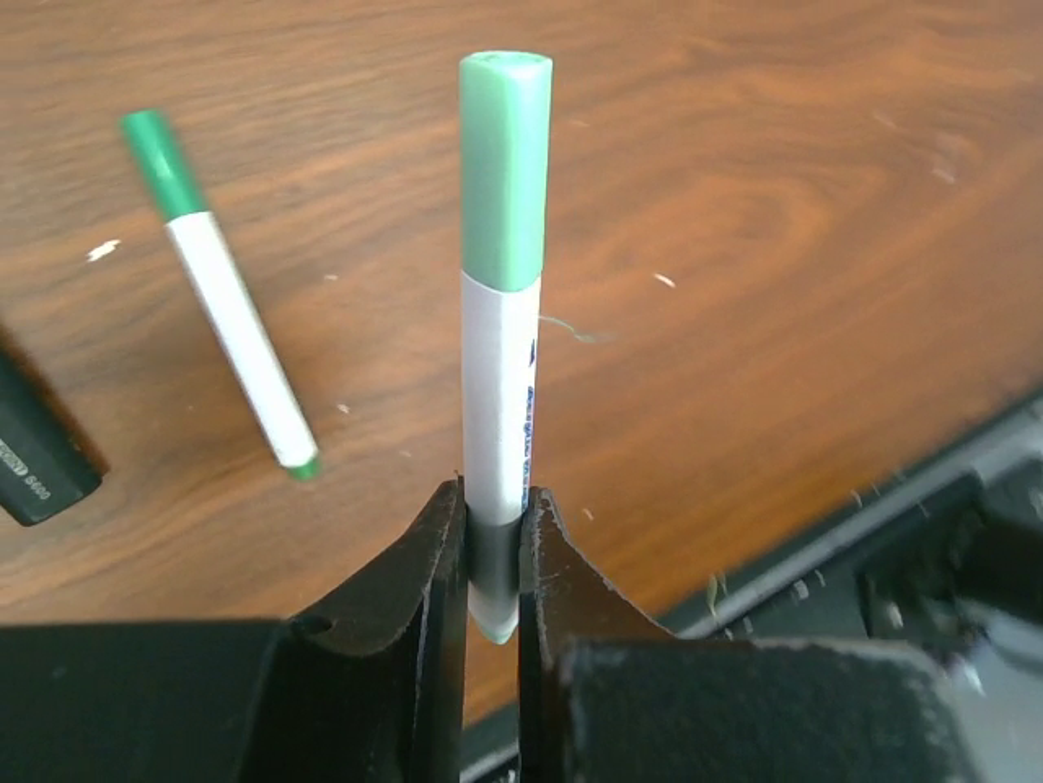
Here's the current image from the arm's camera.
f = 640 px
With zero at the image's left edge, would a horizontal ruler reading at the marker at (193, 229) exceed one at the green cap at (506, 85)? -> No
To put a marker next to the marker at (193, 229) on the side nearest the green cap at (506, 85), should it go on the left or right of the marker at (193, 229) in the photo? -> Right
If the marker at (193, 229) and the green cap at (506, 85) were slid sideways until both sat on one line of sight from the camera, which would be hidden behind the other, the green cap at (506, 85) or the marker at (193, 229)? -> The marker
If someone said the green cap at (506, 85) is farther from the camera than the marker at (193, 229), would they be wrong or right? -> Wrong
